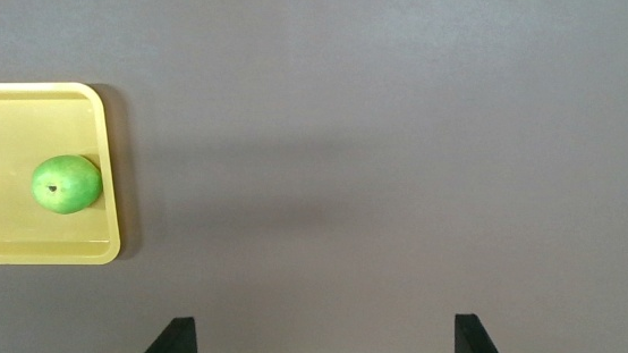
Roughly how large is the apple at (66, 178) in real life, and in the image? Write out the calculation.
True span ≈ 7.9 cm
Edges: (66, 156), (66, 213)
Span in the image = 213 − 156 = 57 px
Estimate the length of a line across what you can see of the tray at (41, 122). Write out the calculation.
True span ≈ 26.6 cm
Edges: (54, 83), (54, 263)
Span in the image = 263 − 83 = 180 px
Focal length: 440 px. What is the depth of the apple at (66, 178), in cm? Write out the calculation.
Distance from the camera = focal length × true span ÷ span in the image = 440 × 7.9 ÷ 57 = 61.0 cm
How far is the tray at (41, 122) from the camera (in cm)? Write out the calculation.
Distance from the camera = focal length × true span ÷ span in the image = 440 × 26.6 ÷ 180 = 65.0 cm
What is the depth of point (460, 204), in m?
0.622
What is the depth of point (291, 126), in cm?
61.3
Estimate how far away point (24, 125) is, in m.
0.631
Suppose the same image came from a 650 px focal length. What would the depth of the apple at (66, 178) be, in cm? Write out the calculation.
Distance from the camera = focal length × true span ÷ span in the image = 650 × 7.9 ÷ 57 = 90.1 cm
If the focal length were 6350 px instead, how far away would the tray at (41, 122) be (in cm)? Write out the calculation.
Distance from the camera = focal length × true span ÷ span in the image = 6350 × 26.6 ÷ 180 = 938.4 cm
